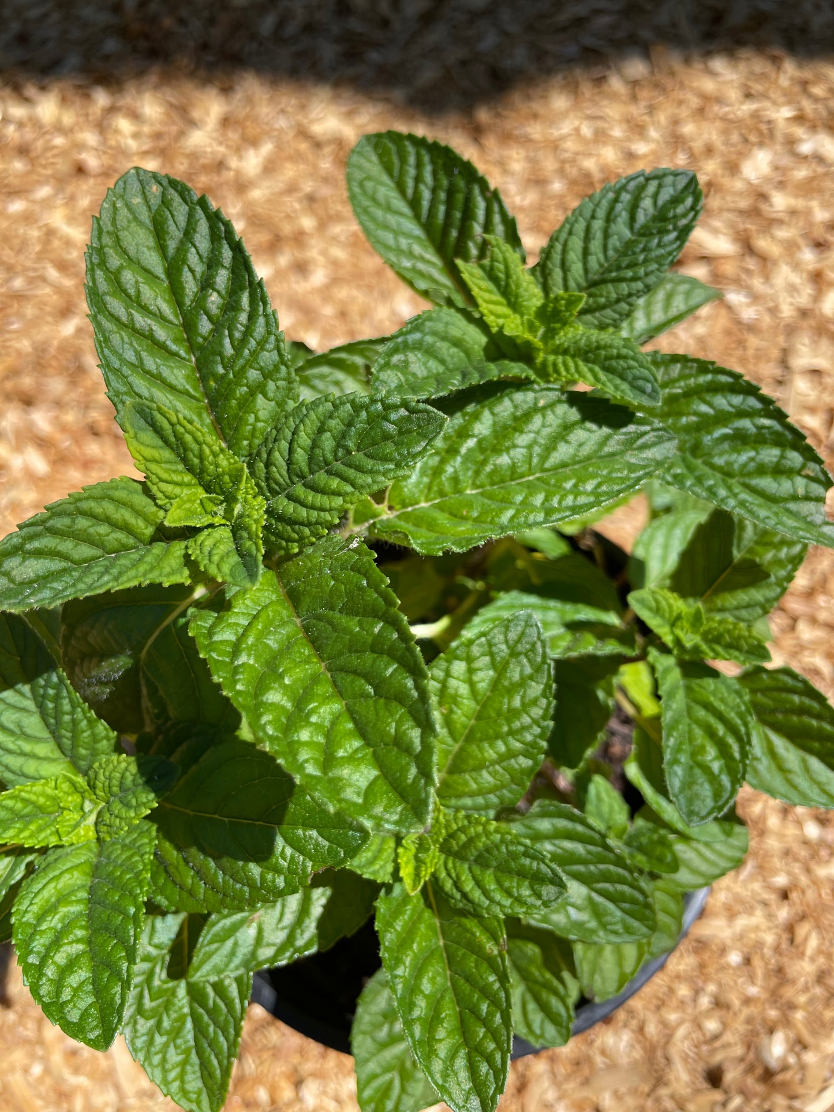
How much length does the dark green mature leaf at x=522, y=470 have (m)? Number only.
0.075

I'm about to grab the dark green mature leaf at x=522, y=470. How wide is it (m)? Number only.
0.033

